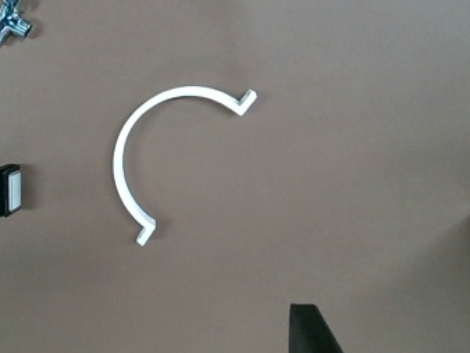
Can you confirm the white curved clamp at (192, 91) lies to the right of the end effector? yes
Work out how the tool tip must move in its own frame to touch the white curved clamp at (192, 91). 3.6 centimeters to the right, 5.1 centimeters up, 40.2 centimeters forward
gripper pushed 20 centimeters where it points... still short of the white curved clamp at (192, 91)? yes
